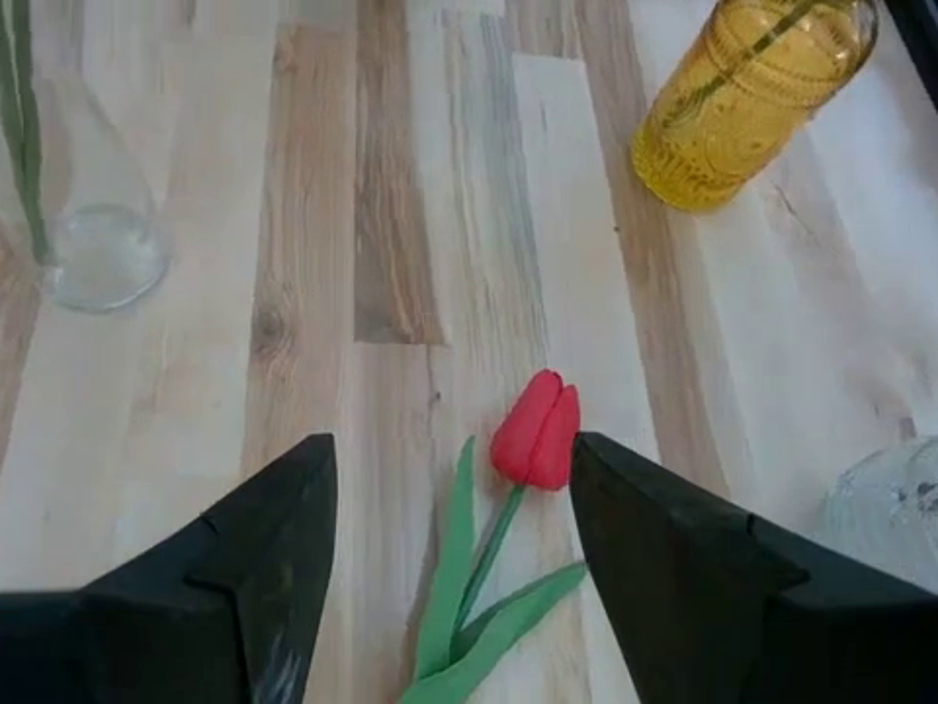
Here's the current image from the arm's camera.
- Distance between end-effector fingertips and the green stem located at [518, 487]? Roughly is fine. Use a full sentence.
- From the end effector fingertips to the green stem located at [518, 487] it is 15 cm.
- Say the move that gets the fingers lined up with the yellow bottle located at [780, 49]. Roughly is fine. Use a full sentence.
- The planar move that aligns the end effector with the yellow bottle located at [780, 49] is 14 cm to the right and 8 cm up.
- need to line the fingers up with the red tulip located at [532, 440], which way, left or right? Use a full sentence.
- The lateral correction needed for the red tulip located at [532, 440] is to the right.
- how far till the fingertips are even with the yellow bottle located at [780, 49]
Roughly is fine. Use a full sentence.
- Counting only the direction the gripper points, the yellow bottle located at [780, 49] is ahead of the jaw tips by 18 cm.
